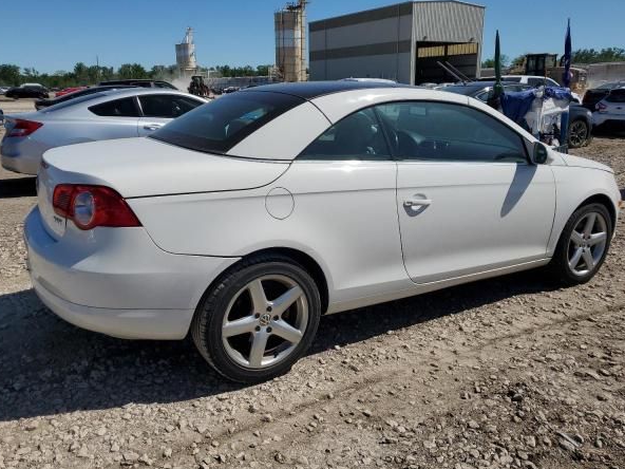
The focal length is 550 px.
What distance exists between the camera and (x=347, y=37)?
5457 cm

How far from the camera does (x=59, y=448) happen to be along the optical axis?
8.13 ft

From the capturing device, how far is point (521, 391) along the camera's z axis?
9.78 feet

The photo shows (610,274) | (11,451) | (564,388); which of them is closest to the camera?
(11,451)

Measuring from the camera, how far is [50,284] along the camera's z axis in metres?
2.76

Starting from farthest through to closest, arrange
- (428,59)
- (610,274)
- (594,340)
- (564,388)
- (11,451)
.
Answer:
(428,59) → (610,274) → (594,340) → (564,388) → (11,451)

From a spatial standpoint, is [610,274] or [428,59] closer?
[610,274]

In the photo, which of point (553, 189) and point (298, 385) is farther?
point (553, 189)

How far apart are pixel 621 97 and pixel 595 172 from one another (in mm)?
12901

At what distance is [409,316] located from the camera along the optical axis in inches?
155

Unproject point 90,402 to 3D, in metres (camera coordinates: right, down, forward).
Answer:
(-1.14, 0.86, 2.82)

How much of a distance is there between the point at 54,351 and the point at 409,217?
7.39 feet

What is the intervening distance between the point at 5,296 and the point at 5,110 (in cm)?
3295

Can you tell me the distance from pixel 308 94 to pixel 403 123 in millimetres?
649

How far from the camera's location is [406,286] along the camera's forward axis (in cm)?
340

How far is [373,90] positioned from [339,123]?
41cm

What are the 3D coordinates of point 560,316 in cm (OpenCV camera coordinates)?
(176, 58, 395)

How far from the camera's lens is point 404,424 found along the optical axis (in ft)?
8.91

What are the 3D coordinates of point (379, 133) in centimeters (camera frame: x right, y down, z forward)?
(40, -60, 329)

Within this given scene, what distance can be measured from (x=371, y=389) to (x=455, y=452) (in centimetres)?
62

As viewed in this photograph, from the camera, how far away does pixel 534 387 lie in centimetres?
303

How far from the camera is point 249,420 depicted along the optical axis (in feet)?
8.92

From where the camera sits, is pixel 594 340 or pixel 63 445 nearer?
pixel 63 445
